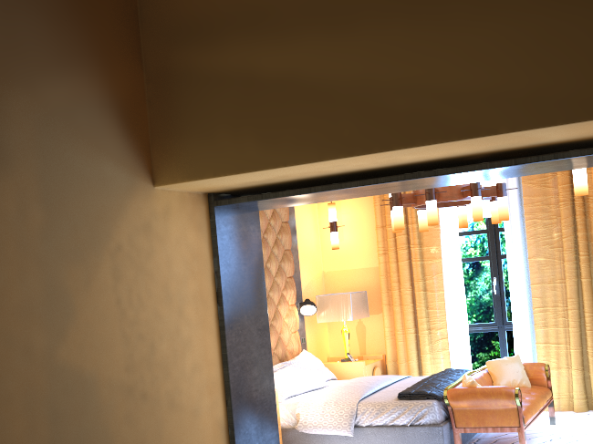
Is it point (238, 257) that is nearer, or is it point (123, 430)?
point (123, 430)

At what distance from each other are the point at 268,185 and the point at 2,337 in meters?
1.98

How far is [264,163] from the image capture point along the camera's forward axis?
4.42 meters

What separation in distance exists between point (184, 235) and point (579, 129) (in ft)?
7.79

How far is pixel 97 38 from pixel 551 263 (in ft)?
17.9

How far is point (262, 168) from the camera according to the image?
443 centimetres

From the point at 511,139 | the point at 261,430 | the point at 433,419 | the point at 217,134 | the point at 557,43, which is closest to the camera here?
the point at 557,43

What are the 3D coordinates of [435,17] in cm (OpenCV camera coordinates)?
(69, -100, 402)

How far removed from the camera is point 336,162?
434 cm

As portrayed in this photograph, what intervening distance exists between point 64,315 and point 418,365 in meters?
5.52

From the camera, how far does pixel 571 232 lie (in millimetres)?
8051

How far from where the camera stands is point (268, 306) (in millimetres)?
8068

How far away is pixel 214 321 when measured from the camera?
513 centimetres

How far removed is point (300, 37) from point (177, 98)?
82 centimetres

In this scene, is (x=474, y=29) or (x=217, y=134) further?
(x=217, y=134)

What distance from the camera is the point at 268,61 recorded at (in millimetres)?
4428

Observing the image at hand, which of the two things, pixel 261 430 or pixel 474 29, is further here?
pixel 261 430

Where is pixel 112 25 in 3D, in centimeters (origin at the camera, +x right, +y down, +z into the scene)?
(-99, -106, 459)

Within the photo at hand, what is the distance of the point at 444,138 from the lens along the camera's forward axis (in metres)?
3.97

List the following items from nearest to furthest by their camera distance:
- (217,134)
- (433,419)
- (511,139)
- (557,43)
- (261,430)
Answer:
(557,43) < (511,139) < (217,134) < (261,430) < (433,419)

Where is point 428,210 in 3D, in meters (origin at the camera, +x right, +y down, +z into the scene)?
(1.06, -0.10, 6.47)

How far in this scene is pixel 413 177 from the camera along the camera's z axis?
4.61 meters

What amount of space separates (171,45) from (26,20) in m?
0.90
